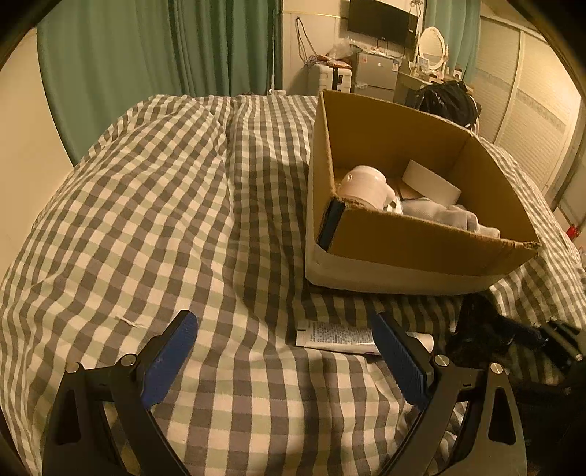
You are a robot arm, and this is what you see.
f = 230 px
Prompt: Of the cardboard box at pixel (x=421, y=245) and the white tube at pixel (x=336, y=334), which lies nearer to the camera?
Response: The cardboard box.

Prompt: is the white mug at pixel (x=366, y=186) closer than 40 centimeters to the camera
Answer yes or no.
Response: Yes.

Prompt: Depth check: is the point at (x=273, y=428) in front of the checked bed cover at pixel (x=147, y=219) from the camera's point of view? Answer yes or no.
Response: Yes.

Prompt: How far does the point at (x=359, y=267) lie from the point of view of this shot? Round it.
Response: ~14 centimeters.

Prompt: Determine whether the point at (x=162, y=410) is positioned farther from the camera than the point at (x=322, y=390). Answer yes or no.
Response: No.

